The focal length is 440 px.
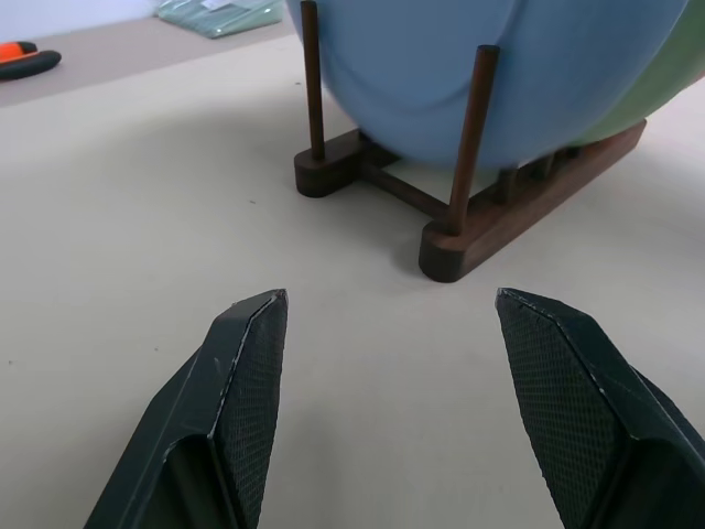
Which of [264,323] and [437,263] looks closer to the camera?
[264,323]

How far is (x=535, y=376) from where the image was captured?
0.276 feet

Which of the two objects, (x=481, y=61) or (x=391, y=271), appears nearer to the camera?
(x=481, y=61)

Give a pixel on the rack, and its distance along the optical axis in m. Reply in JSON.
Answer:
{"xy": [463, 248], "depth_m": 0.186}

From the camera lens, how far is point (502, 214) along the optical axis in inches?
8.03

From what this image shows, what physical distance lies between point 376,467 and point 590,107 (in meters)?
0.14

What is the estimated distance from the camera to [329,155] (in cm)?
24.5

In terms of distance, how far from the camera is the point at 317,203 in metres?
0.25

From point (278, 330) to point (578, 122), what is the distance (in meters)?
0.13

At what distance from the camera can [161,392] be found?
0.07m

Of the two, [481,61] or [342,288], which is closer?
[481,61]

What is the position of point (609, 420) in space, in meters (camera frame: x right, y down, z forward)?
(0.036, 0.022, 0.061)

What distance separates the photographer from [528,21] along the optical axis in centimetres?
13.0

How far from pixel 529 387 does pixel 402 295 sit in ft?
0.36

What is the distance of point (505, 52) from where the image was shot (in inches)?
5.50

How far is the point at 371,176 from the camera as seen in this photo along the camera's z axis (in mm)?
251

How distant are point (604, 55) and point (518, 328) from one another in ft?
0.31

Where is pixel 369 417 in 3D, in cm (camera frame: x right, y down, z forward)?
(0.5, 4.8, 13.9)

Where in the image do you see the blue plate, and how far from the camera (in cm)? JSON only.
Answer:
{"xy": [550, 79], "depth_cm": 14.0}
